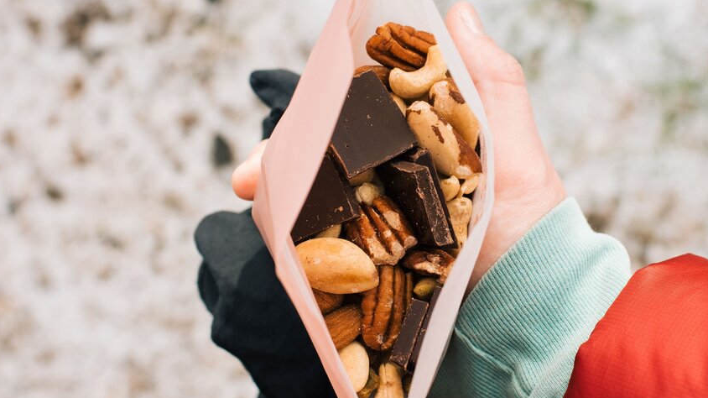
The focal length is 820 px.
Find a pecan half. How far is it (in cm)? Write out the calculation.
Pixel: (385, 307)
Edges: (374, 348), (398, 266)
Size in pixels = √((398 − 374)² + (348 − 266)²) = 85 px
True size ≈ 2.9 cm
Distance from the camera = focal length × true size ÷ size in pixels = 820 × 2.9 ÷ 85 = 28.0 cm
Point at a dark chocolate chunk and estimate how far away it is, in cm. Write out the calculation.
Pixel: (369, 128)
Edges: (361, 173), (376, 75)
Size in pixels = √((376 − 361)² + (173 − 75)²) = 99 px
True size ≈ 3.3 cm
Distance from the camera = focal length × true size ÷ size in pixels = 820 × 3.3 ÷ 99 = 27.3 cm
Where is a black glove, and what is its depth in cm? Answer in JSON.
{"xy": [269, 322], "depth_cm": 33.1}
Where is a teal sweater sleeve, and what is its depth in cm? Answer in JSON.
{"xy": [530, 334], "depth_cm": 29.8}
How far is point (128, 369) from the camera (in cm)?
47.4
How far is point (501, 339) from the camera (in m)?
0.306
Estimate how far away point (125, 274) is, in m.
0.478
